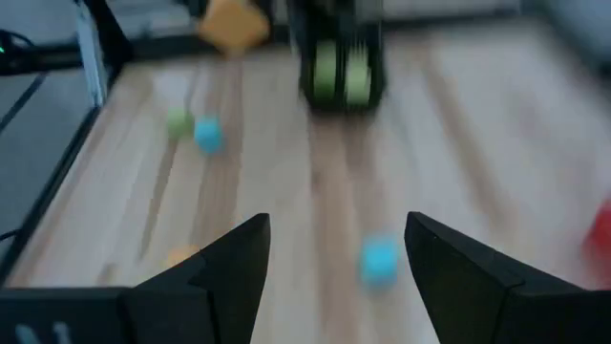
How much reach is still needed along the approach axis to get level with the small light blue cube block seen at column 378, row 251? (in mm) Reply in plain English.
The remaining forward travel before the fingers are even with the small light blue cube block seen at column 378, row 251 is 140 millimeters.
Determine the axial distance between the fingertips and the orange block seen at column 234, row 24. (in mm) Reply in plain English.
To be level with the orange block seen at column 234, row 24, the gripper must still advance 102 millimeters.
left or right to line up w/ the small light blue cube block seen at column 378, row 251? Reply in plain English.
To line up with the small light blue cube block seen at column 378, row 251, the gripper must shift right.
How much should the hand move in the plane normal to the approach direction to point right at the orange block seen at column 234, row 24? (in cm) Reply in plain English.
The sideways and vertical offset from the gripper's axis to the orange block seen at column 234, row 24 is 5.5 centimeters to the left and 7.5 centimeters up.
